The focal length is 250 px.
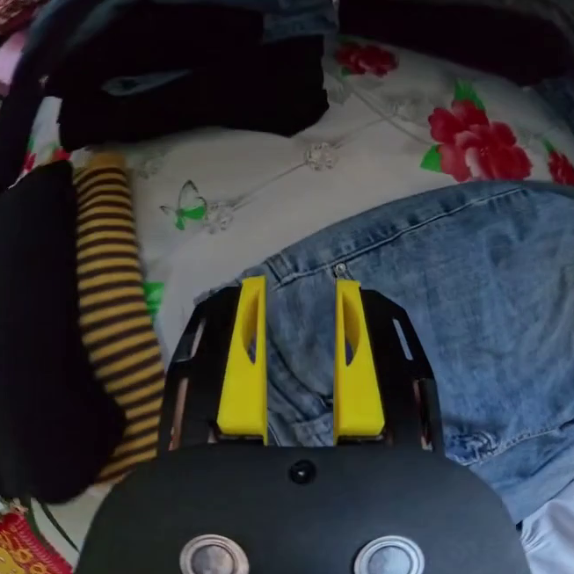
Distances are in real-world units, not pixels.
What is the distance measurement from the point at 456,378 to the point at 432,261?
0.351 ft

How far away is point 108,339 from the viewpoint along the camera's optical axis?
0.616ft

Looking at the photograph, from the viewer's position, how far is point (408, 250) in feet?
0.61

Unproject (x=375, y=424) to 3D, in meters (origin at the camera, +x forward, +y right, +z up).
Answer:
(0.061, 0.024, -0.039)

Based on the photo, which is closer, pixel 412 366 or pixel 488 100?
pixel 412 366

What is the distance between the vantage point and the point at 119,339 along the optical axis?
196 mm

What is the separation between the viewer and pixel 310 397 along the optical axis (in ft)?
0.64

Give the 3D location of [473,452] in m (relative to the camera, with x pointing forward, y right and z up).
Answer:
(0.165, 0.178, -0.165)

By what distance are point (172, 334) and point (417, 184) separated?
29.5 cm

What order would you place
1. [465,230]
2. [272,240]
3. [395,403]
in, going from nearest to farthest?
[395,403]
[465,230]
[272,240]

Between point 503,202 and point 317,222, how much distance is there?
7.28 inches

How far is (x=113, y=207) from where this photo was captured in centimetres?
22.1

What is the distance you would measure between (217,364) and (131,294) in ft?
0.63

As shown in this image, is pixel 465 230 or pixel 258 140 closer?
pixel 465 230

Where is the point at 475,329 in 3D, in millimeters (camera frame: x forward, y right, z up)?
(176, 165, -39)

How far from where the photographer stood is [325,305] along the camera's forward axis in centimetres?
19.1

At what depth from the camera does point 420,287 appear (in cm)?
18.3

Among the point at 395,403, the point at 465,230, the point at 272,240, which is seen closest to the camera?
the point at 395,403

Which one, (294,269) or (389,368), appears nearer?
(389,368)

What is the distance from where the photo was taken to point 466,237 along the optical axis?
17.7 cm

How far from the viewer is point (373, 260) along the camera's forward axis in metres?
0.19

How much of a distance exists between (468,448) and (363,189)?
27.5 cm

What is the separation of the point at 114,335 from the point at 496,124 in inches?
18.45
